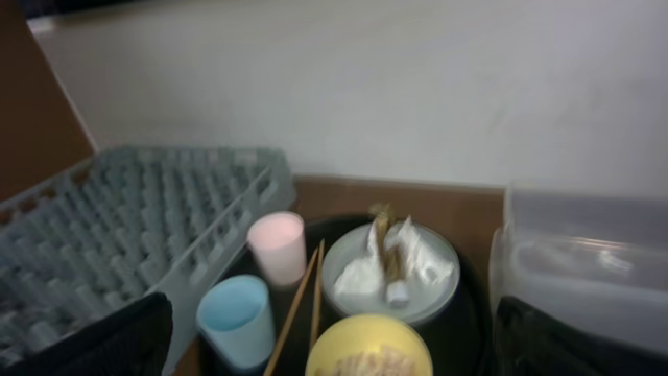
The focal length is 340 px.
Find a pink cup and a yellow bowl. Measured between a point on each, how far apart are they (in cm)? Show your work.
Pink cup: at (277, 230), depth ~ 49.7 cm
Yellow bowl: at (365, 332), depth ~ 37.8 cm
Difference across the image ~ 15.4 cm
Depth difference = 49.7 - 37.8 = 11.9 cm
Straight-line distance = sqrt(difference across the image**2 + depth difference**2) = sqrt(15.4**2 + 11.9**2) = 19.5 cm
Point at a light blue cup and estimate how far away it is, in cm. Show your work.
Location: (235, 337)
Edges: (200, 329), (271, 318)
Apparent span = sqrt((271 - 200)**2 + (329 - 318)**2) = 72 px
Real span ~ 7.5 cm
Distance from the camera = focal length * real span / apparent span = 340 * 7.5 / 72 = 35.4 cm
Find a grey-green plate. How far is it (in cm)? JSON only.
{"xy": [430, 297], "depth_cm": 43.8}
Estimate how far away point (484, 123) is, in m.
0.58
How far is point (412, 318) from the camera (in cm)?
40.5
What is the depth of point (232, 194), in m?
0.70
